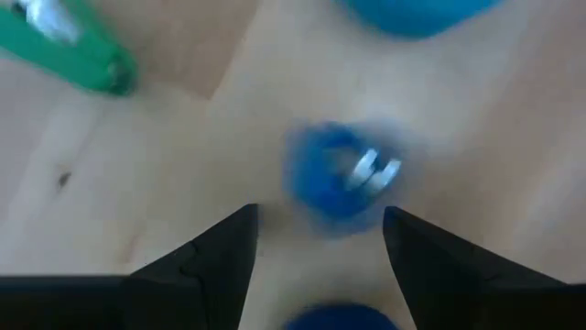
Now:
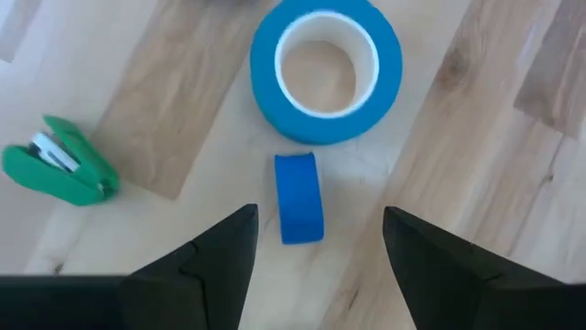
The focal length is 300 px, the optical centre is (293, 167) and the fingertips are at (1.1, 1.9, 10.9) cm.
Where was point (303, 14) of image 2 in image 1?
out of view
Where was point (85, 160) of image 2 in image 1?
[90, 25]
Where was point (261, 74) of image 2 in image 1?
out of view
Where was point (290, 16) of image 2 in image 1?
out of view
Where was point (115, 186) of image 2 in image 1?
[132, 71]
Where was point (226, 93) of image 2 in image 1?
out of view
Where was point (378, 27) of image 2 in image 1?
out of view
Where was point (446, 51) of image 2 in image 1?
out of view
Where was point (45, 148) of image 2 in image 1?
[35, 9]
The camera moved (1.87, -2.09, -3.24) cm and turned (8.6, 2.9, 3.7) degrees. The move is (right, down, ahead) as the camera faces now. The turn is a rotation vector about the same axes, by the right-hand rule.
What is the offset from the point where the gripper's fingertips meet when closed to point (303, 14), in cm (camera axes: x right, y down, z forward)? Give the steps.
Match in image 1: out of view, so can't triangulate
Estimated depth ≈ 11.6 cm
Right of the camera = (x - centre x) * depth / focal length = (303 - 293) * 11.6 / 300 = 0.4 cm
Down from the camera = (y - centre y) * depth / focal length = (14 - 167) * 11.6 / 300 = -5.9 cm
From the fingertips = (right, down, depth) - fingertips = (0.4, -5.9, 11.6) - (1.1, 1.9, 10.9) = (-0.7, -7.8, 0.7) cm
If I closed now, would that point be between the fingertips? no
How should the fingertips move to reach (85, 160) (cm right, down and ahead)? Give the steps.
Match in image 1: (90, 25)
Lens distortion: small
With the camera's turn undone = (90, 25) rotated by (-8.6, -2.9, -3.7) degrees = (72, 86)
Shift in y = 86 - 160 = -74 px
Pixels from centre = 86 - 167 = -81 px
Depth = (focal length * move down - pixels from centre * move ahead) / shift = (300 * (-2.09) - (-81) * (-3.24)) / (-74) = (-627 - 262.44) / (-74) = -889.44 / (-74) = 12.0 cm
Right of the camera = (x - centre x) * depth / focal length = (85 - 293) * 12.0 / 300 = -8.3 cm
Down from the camera = (y - centre y) * depth / focal length = (160 - 167) * 12.0 / 300 = -0.3 cm
From the fingertips = (right, down, depth) - fingertips = (-8.3, -0.3, 12.0) - (1.1, 1.9, 10.9) = (-9.4, -2.2, 1.1) cm
If I closed now, would that point be between the fingertips? no
